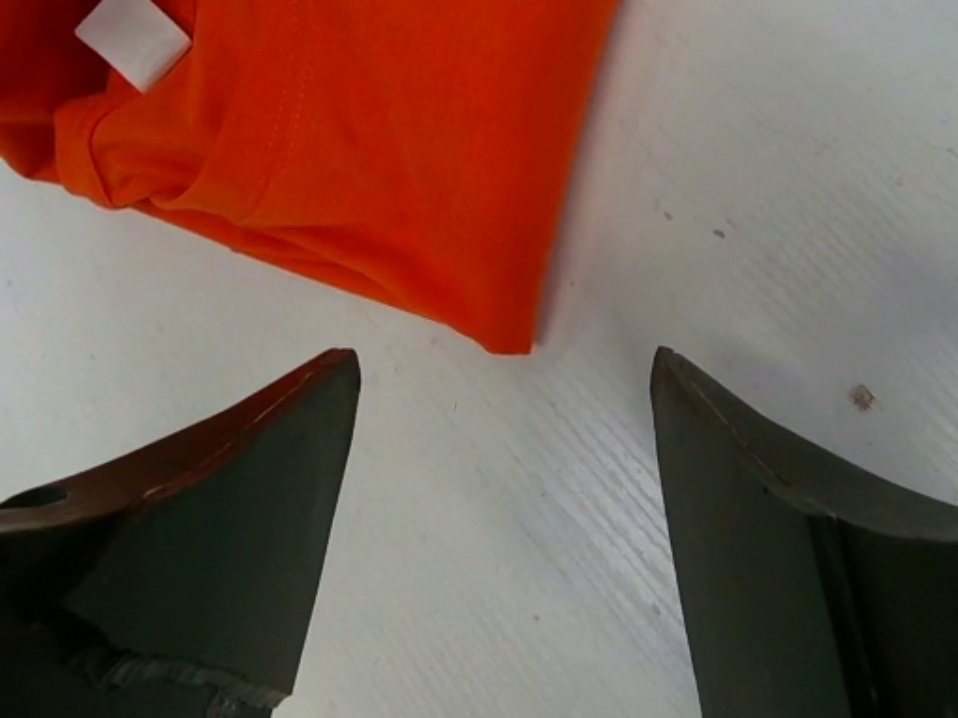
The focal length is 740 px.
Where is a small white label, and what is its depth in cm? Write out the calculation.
Location: (126, 31)
Edges: (109, 63), (159, 9)
Span in pixels = √((159 - 109)² + (63 - 9)²) = 74 px
Real span ≈ 2.6 cm
Distance = focal length · real span / span in pixels = 740 · 2.6 / 74 = 26.0 cm
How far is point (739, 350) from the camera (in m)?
0.198
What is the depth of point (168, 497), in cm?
7.5
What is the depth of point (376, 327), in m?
0.249
